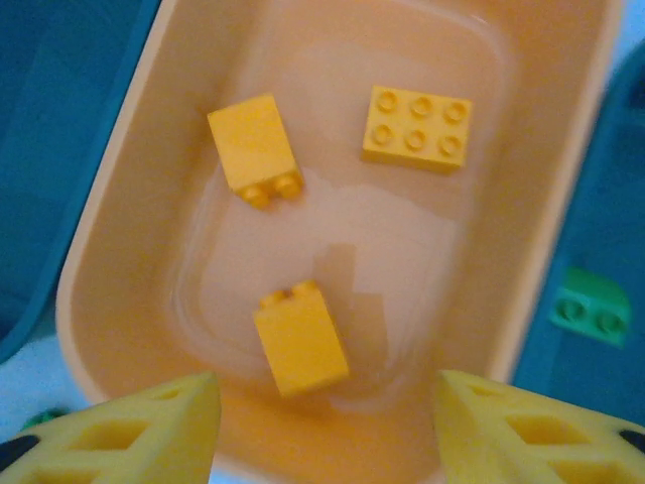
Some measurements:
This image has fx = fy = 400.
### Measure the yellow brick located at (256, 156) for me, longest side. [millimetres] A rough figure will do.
about 44 mm

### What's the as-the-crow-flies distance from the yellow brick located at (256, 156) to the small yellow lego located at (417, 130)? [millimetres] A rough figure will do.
about 76 mm

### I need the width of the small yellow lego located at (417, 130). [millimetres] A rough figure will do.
about 47 mm

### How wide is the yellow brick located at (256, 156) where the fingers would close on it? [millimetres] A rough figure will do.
about 31 mm

